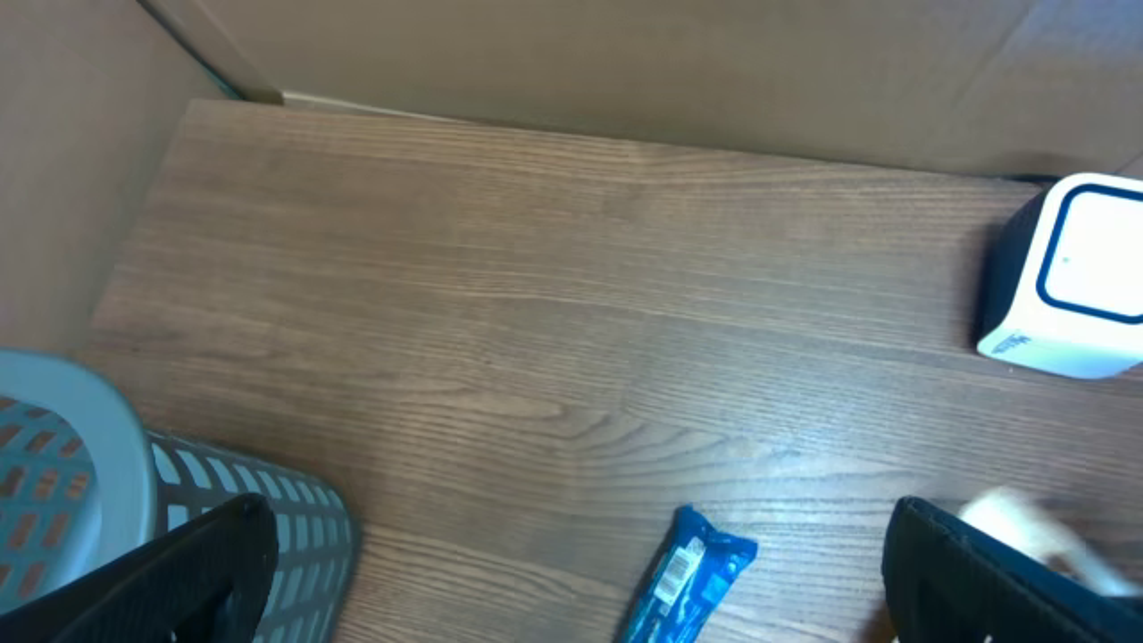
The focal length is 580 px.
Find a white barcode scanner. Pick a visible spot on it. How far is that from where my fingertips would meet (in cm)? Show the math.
Where the fingertips would meet: pixel (568, 529), depth ≈ 9.5 cm
White barcode scanner: pixel (1061, 297), depth ≈ 38.9 cm
Ahead = object depth - fingertip depth = 38.9 - 9.5 = 29.4 cm
Right of the fingertips ≈ 33.2 cm
Down from the fingertips ≈ -5.2 cm
Distance = sqrt(ahead^2 + right^2 + down^2) = sqrt(29.4^2 + 33.2^2 + (-5.2)^2) = 44.7 cm
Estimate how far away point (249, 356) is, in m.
0.53
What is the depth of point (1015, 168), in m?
0.48
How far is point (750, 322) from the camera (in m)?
0.48
